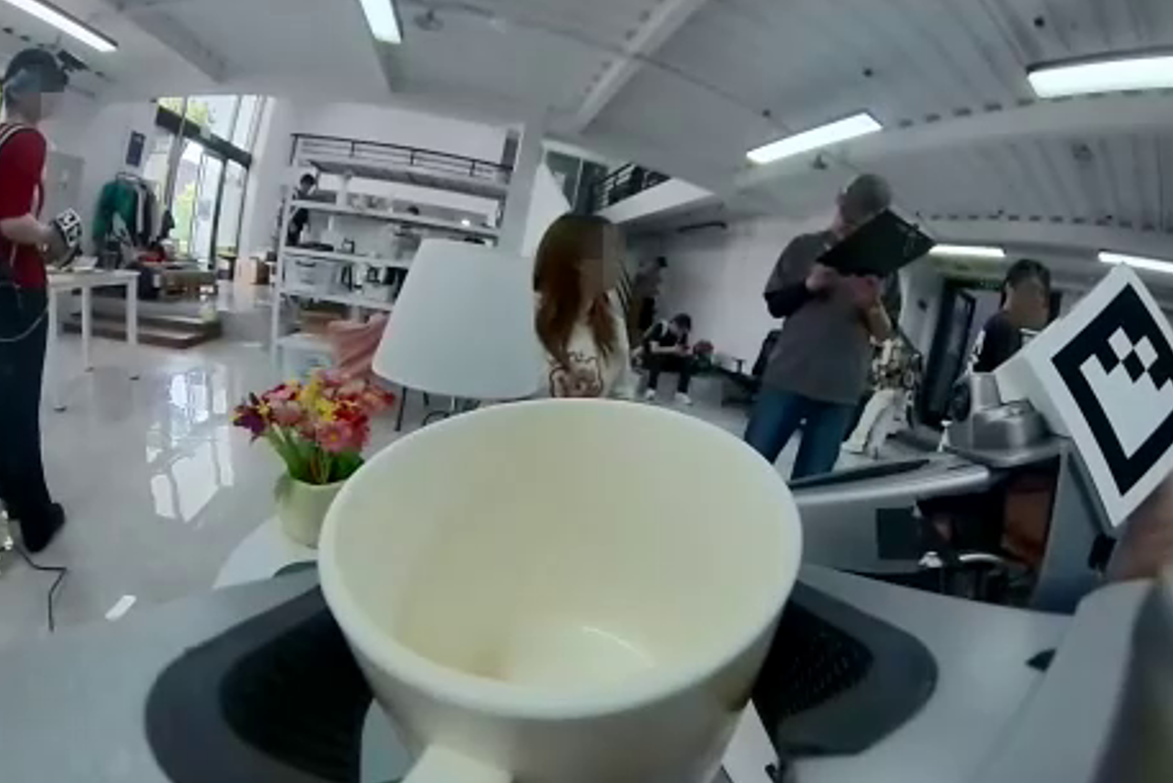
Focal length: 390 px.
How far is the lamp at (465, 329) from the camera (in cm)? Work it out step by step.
True size ≈ 16.9 cm
Edge pixels: (452, 397), (482, 246)
Size in the image = √((482 − 452)² + (397 − 246)²) = 154 px
Depth = focal length × true size / size in the image = 390 × 16.9 / 154 = 42.8 cm
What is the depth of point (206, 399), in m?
2.007
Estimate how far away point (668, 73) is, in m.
2.319
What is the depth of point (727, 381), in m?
4.886
